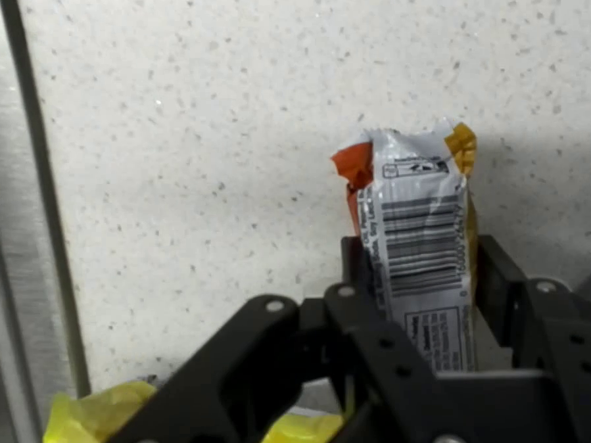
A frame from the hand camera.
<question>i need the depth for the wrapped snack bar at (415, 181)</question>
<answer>roughly 14.6 centimetres</answer>
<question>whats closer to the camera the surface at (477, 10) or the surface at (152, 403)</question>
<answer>the surface at (152, 403)</answer>
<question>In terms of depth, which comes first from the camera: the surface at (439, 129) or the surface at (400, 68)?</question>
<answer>the surface at (439, 129)</answer>
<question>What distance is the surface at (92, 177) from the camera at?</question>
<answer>roughly 21.2 centimetres</answer>
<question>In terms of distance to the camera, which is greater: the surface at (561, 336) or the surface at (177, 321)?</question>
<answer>the surface at (177, 321)</answer>
